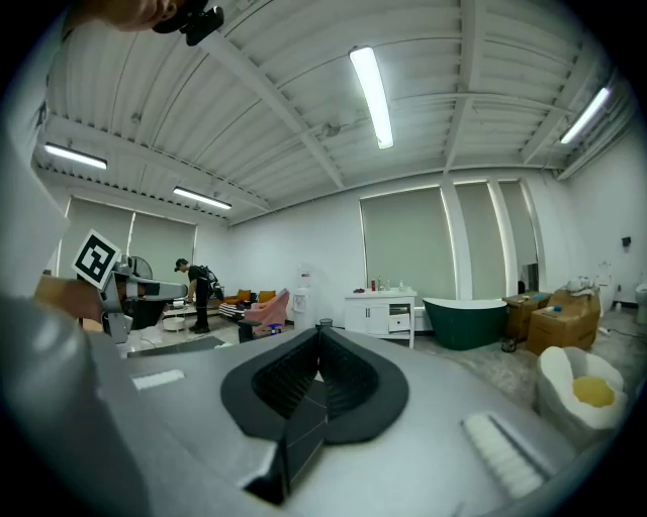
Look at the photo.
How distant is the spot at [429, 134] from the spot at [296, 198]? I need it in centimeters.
259.6 centimeters
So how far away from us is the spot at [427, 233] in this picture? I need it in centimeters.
224.7 centimeters
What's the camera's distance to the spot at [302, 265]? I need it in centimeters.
280.6 centimeters
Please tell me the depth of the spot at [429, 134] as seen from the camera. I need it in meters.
1.510 meters
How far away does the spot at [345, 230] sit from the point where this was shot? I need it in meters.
2.842 meters
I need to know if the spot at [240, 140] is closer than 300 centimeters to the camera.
yes
